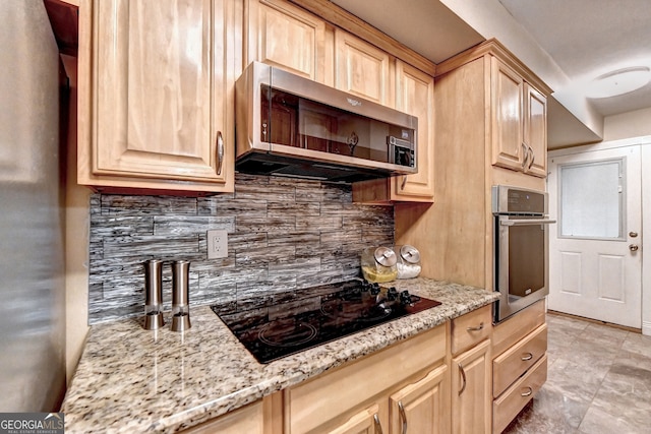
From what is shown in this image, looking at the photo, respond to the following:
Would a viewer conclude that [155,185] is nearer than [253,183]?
Yes

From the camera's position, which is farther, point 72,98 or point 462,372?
point 462,372

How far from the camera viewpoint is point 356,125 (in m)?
1.21

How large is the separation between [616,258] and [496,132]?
3.12 m

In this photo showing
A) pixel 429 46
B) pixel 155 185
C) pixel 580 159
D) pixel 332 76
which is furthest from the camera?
pixel 580 159

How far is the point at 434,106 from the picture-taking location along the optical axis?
177 cm

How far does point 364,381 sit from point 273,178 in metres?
0.97

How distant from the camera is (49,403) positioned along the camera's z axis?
747 mm

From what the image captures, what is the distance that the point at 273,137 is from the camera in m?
0.98

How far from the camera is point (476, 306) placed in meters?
1.33

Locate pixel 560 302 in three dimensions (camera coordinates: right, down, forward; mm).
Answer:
(3066, 1113, 3705)

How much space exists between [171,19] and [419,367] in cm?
151

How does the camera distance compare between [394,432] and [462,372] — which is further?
[462,372]

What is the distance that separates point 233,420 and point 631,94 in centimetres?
434

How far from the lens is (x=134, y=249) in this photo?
3.59 ft

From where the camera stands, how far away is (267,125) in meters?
0.96

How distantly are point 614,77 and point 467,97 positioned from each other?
1619 mm

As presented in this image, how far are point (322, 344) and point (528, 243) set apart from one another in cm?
157

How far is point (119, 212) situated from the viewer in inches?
42.1

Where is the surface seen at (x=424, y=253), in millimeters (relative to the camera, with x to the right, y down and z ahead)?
(636, 235, 1823)

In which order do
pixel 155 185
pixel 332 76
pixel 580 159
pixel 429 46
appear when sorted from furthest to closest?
1. pixel 580 159
2. pixel 429 46
3. pixel 332 76
4. pixel 155 185

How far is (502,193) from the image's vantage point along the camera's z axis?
1.54 meters

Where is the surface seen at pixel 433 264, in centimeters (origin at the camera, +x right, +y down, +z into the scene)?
(68, 30, 177)
